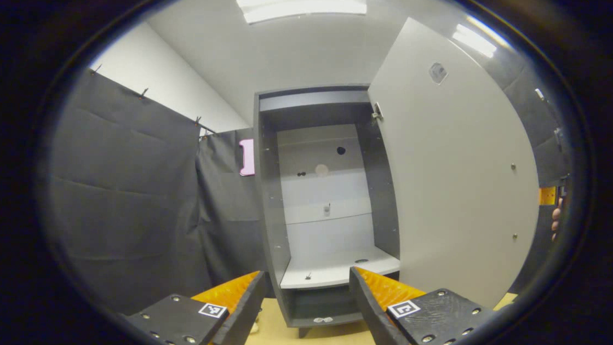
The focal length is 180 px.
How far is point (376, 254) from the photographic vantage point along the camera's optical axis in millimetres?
576

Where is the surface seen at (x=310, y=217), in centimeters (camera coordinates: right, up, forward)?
(1.9, -22.1, 74.0)

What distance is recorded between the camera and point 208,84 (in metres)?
2.030

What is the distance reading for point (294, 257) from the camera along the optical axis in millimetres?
687

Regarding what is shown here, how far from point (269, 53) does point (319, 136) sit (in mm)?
1806

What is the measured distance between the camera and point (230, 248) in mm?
990

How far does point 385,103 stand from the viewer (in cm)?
45.1

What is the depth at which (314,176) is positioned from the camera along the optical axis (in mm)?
785

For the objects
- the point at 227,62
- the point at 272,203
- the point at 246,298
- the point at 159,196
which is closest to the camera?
the point at 246,298

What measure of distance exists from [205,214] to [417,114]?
1.325 metres

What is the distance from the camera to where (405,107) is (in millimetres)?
350

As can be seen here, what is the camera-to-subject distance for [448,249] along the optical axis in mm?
219

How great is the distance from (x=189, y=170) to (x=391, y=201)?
1317mm

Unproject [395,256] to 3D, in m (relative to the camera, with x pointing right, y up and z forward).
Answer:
(0.306, -0.320, 0.479)

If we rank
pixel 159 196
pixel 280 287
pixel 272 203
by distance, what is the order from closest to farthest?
pixel 280 287 → pixel 272 203 → pixel 159 196

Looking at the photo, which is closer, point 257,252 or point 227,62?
point 257,252

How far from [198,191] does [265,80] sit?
6.634 ft

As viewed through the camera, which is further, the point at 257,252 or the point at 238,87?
the point at 238,87

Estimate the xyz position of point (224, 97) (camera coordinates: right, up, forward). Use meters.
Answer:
(-1.358, 1.435, 2.436)

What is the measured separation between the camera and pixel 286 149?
0.820 m

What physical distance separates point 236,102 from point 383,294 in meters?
3.207

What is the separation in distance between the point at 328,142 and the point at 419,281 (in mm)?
739

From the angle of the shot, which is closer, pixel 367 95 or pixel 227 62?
pixel 367 95
